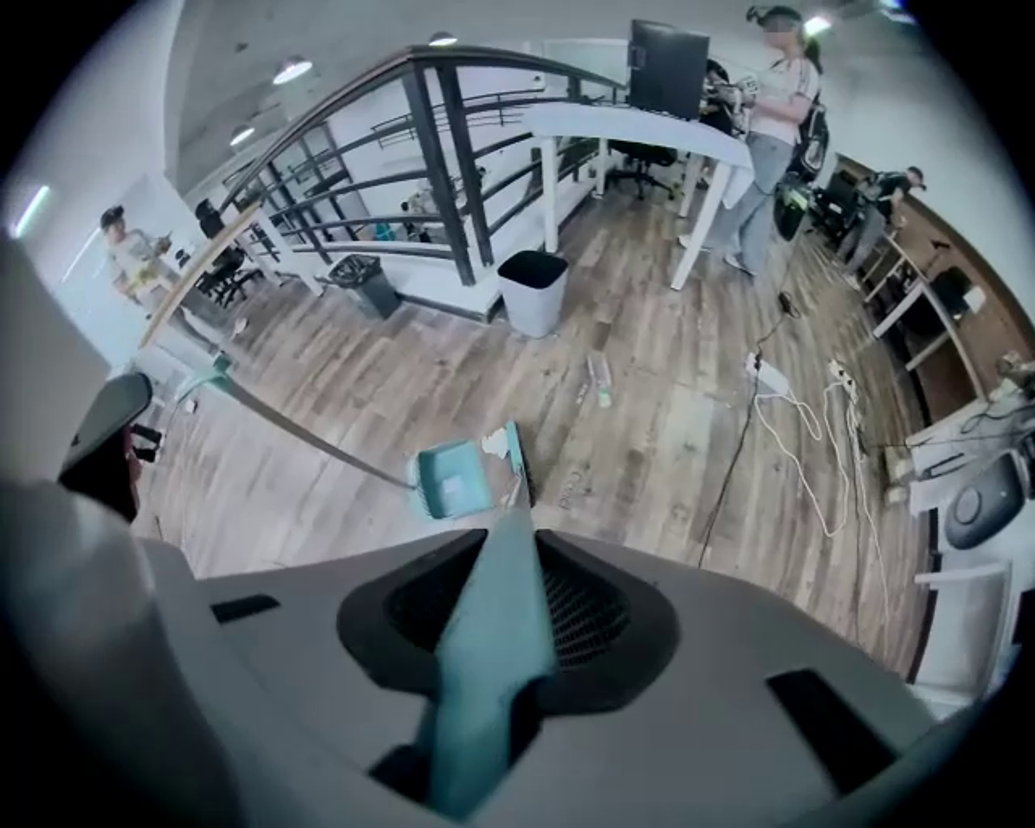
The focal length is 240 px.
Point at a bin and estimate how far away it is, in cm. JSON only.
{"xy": [534, 290], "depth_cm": 74.7}
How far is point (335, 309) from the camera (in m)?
1.25
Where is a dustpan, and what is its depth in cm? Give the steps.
Position in the image: (452, 482)
Edge pixels: (443, 445), (461, 516)
Size in the image = sqrt((461 - 443)^2 + (516 - 445)^2) = 73 px
True size: about 24.6 cm
Distance = focal length * true size / size in the image = 240 * 24.6 / 73 = 80.9 cm
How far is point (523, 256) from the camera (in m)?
0.86
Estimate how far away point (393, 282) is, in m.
1.13
